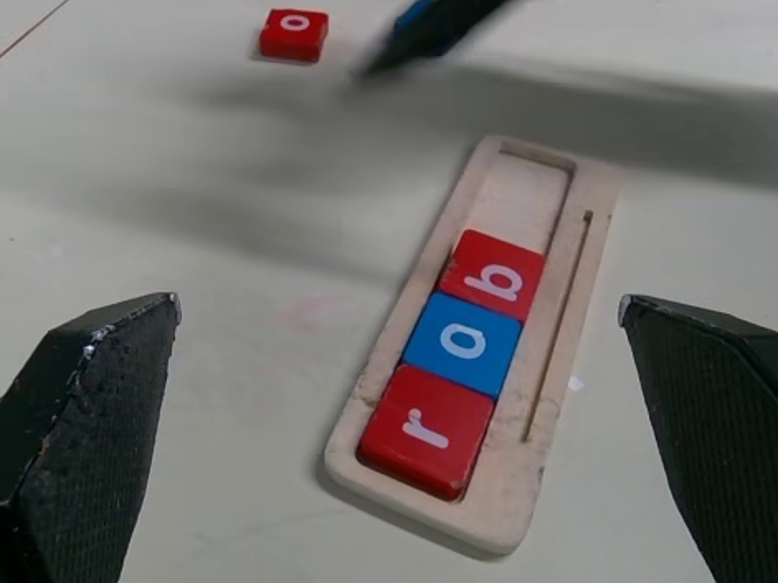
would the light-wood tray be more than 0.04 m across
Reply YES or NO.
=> YES
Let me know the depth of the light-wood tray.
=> 0.268 m
